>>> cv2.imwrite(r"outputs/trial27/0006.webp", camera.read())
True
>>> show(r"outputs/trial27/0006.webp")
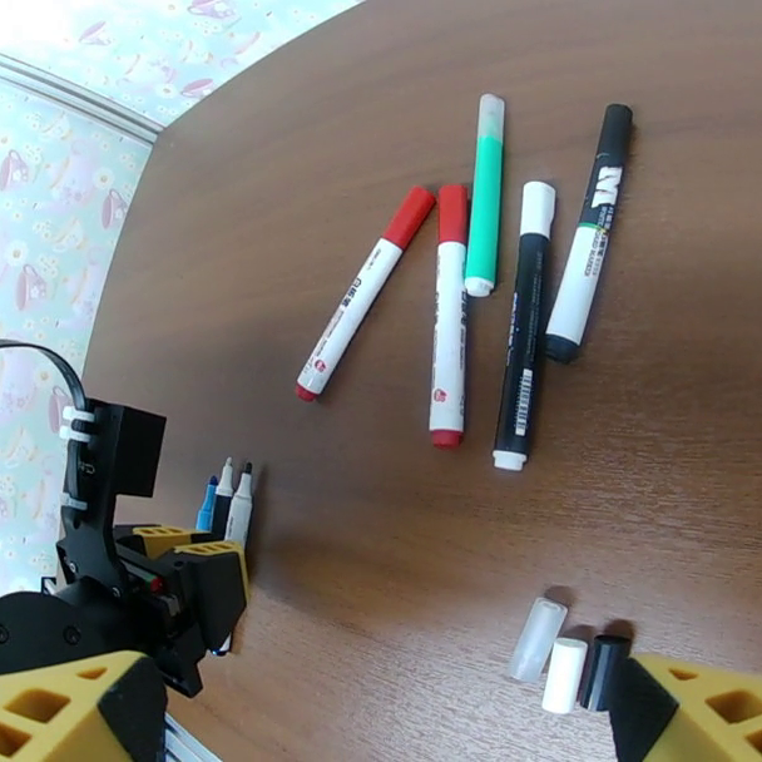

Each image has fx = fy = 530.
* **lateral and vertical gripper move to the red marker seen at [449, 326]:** Right 22 mm, up 7 mm.
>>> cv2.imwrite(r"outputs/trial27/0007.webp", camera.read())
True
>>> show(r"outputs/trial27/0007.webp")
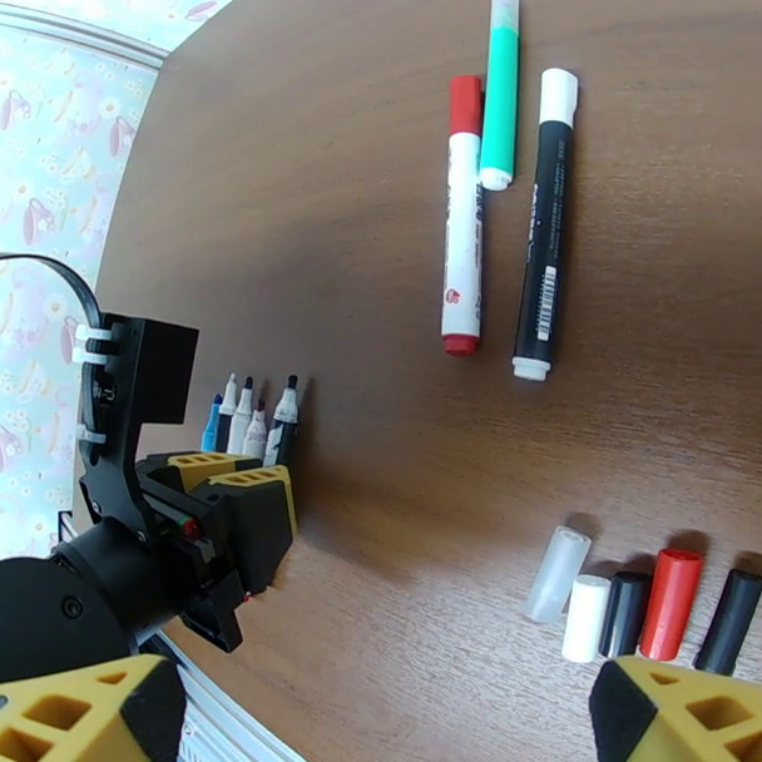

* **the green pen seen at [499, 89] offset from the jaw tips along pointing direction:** 202 mm.
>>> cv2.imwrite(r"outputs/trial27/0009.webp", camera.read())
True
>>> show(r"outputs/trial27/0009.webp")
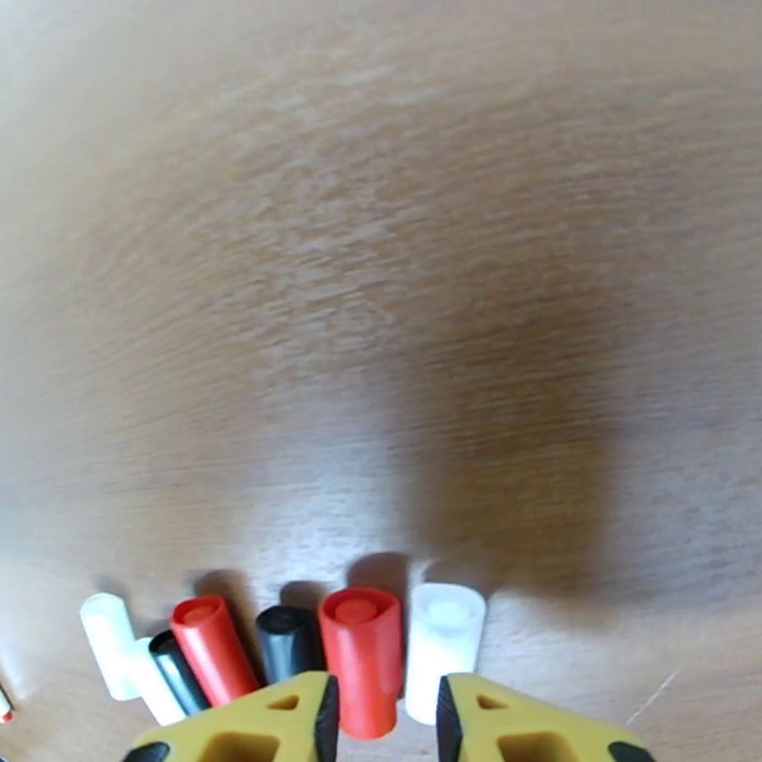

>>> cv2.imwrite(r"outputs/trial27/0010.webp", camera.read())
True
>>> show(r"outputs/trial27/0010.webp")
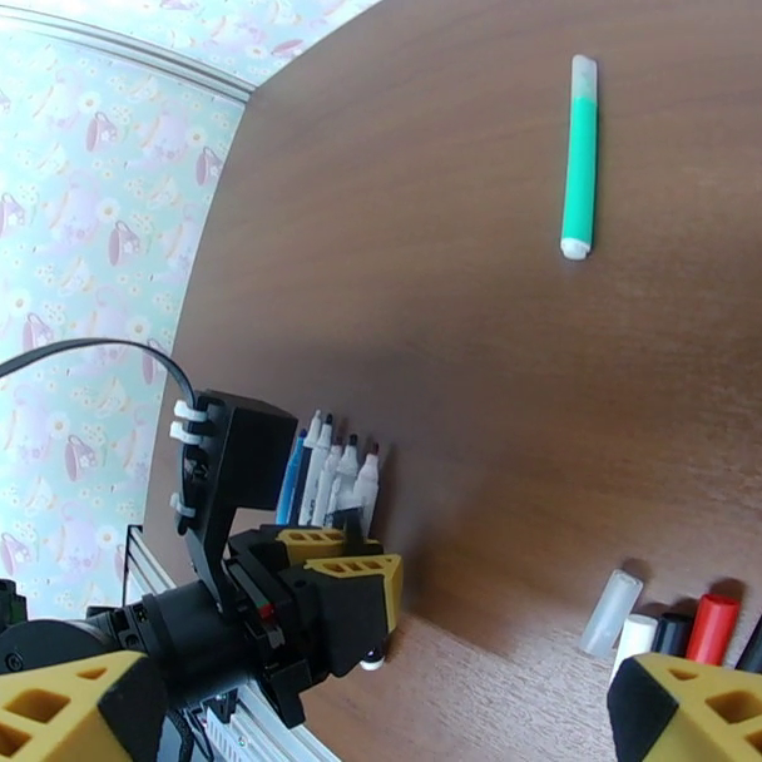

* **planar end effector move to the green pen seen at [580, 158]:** Right 91 mm, up 97 mm.
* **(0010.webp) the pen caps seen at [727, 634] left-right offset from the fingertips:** Right 123 mm.
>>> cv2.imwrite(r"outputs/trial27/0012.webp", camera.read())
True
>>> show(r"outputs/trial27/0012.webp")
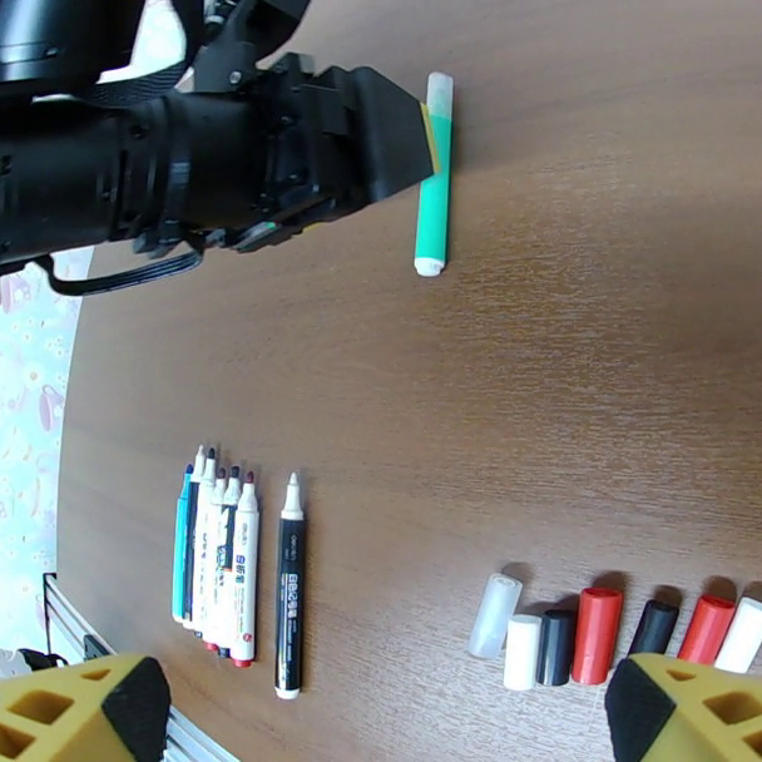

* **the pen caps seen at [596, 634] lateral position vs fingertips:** Right 75 mm.
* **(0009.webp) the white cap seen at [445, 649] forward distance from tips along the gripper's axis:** 15 mm.
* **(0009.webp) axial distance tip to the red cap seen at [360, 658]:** 16 mm.
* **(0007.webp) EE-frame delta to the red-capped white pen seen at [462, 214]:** Right 25 mm, up 64 mm, forward 179 mm.
